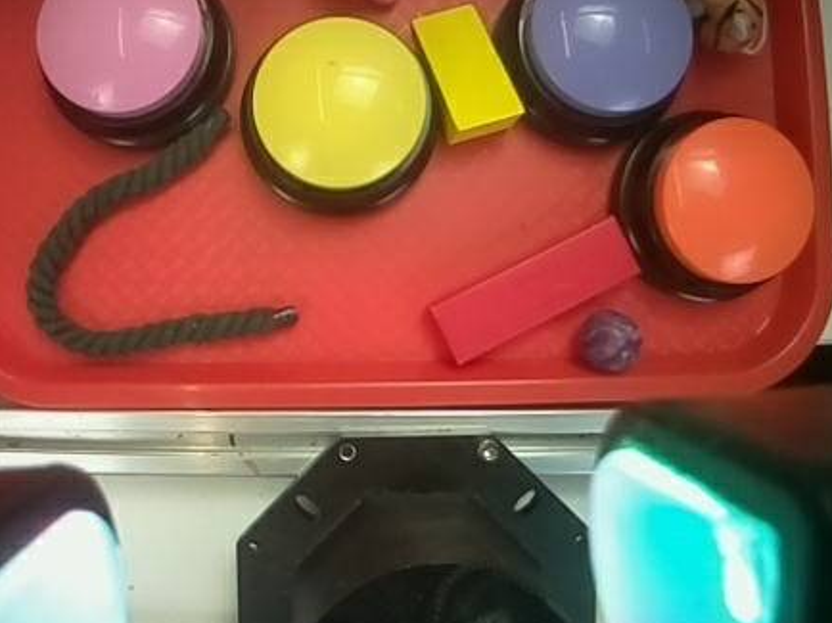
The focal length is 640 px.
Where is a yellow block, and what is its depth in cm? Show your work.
Location: (466, 71)
Edges: (449, 7), (488, 132)
Size in pixels = sqrt((488 - 449)^2 + (132 - 7)^2) = 131 px
Physical size: about 5.9 cm
Depth = focal length * physical size / size in pixels = 640 * 5.9 / 131 = 28.8 cm
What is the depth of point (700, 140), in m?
0.26
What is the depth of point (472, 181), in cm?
28.9
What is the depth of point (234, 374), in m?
0.28
